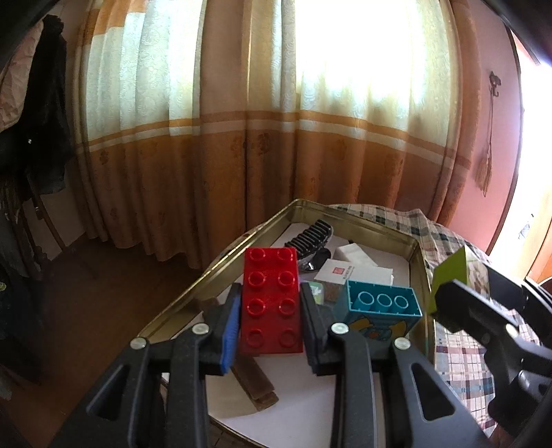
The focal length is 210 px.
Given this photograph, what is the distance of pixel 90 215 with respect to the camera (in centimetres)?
107.9

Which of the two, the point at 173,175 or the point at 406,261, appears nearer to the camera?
the point at 406,261

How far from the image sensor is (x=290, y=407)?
0.12m

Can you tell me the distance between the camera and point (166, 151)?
74.5cm

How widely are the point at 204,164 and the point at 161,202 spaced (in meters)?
0.41

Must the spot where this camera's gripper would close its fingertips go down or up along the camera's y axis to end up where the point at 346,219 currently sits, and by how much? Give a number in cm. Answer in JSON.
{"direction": "up", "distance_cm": 5.9}

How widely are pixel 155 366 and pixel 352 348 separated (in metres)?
0.07

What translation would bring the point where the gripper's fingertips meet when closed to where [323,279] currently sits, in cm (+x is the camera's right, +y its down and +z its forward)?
(5.2, 0.7, 6.7)

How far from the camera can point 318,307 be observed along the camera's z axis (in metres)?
0.09

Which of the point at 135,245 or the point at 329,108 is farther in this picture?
the point at 135,245

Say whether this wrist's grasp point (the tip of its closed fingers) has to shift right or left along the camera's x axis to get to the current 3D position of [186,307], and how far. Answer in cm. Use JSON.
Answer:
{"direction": "left", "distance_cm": 6.7}

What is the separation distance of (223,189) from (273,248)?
60.7 cm

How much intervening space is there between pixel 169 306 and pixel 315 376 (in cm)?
12.4

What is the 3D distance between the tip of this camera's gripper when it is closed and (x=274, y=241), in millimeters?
156

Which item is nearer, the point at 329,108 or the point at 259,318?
the point at 259,318

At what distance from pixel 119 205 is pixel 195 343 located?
1.22m

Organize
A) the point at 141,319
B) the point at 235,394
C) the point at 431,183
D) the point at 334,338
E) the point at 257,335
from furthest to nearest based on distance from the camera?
the point at 141,319, the point at 431,183, the point at 235,394, the point at 257,335, the point at 334,338

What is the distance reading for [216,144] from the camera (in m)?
0.59

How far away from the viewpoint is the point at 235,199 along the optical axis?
0.74 metres

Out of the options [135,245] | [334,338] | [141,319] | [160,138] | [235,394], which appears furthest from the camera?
[135,245]

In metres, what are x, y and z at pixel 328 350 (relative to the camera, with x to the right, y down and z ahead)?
(0.022, 0.044, 0.070)

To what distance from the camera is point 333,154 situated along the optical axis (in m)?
0.63

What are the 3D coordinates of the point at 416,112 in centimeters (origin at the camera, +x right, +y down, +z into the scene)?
(51.1, -43.0, 50.4)

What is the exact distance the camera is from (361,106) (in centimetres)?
50.0

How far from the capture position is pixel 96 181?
881mm

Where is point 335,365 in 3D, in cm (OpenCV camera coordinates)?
(2.4, 4.8, 6.5)

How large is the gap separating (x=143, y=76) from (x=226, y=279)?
3.066 feet
